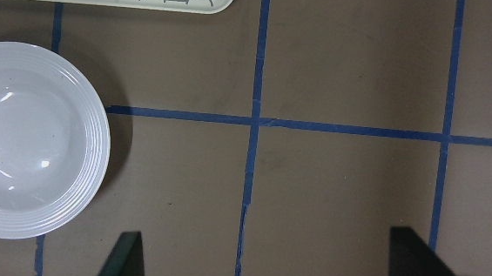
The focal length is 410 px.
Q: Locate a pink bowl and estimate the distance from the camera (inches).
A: I can't find the pink bowl in this picture.
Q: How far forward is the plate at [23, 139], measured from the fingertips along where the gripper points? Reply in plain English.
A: I'd say 12.5 inches.
